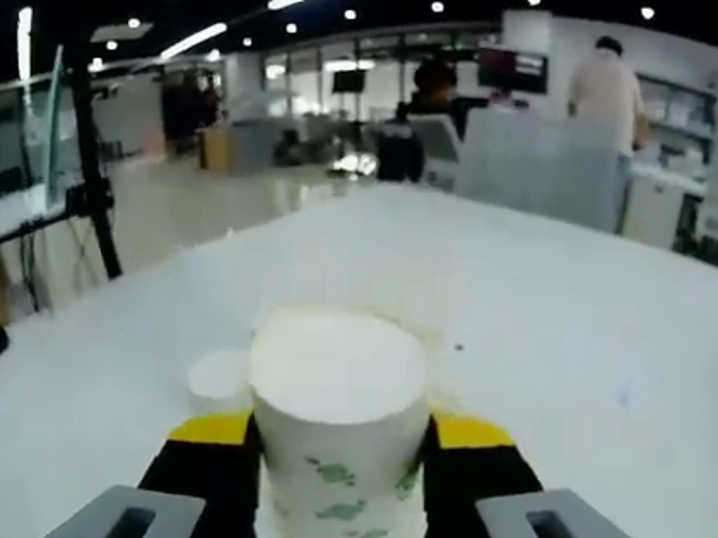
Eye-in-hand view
Q1. How much depth separates point (269, 248) from point (440, 69) in centimeters?
A1. 106

Q2. Give me the range from the camera to point (347, 434). I need it in centimeters.
A2. 8

Q3. Between point (354, 450) and point (568, 438), which is further from where the shot was taken?
A3. point (568, 438)

Q4. I need the depth offset of point (294, 188) relative to point (217, 342), please. I need it in centimeters.
A4. 390

